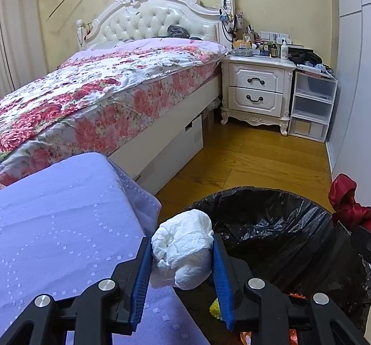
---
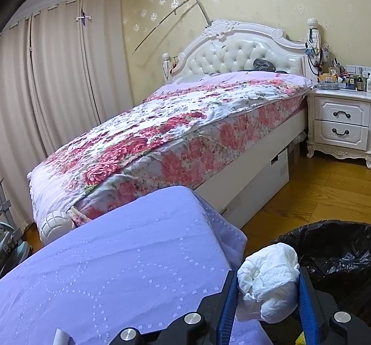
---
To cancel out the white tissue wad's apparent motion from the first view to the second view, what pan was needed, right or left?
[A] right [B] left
A

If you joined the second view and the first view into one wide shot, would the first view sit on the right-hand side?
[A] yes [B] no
A

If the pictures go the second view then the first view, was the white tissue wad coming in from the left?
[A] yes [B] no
B

